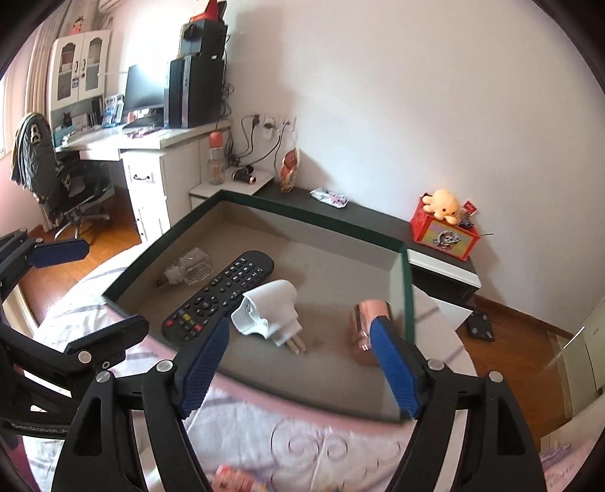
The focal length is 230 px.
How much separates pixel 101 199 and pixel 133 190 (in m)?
1.146

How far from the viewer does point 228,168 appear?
1.213 m

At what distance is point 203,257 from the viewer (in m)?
0.260

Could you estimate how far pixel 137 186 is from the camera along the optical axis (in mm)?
863

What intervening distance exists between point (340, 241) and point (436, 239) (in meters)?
0.882

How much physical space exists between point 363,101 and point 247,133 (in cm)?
63.2

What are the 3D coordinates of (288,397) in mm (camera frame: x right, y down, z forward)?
(-6, 92, 136)

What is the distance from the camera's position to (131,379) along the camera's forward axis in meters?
0.062

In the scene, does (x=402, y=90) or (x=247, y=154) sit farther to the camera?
(x=247, y=154)

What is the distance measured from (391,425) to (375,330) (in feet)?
0.299

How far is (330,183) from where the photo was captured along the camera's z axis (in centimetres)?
118.7

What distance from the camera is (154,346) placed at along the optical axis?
0.530 feet

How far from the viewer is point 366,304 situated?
0.219m

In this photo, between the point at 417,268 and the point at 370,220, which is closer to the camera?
the point at 417,268

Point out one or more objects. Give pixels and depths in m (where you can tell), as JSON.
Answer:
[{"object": "box", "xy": [321, 220], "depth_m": 0.310}, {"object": "yellow plush", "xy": [442, 205], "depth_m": 0.881}, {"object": "cylinder", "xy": [365, 322]}, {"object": "dark headboard shelf", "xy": [378, 223], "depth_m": 1.074}, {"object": "office chair", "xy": [57, 178]}]

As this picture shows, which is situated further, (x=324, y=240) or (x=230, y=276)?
(x=324, y=240)

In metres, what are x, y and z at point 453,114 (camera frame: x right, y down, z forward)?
(0.742, -0.685, 0.762)

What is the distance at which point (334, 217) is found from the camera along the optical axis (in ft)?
3.447
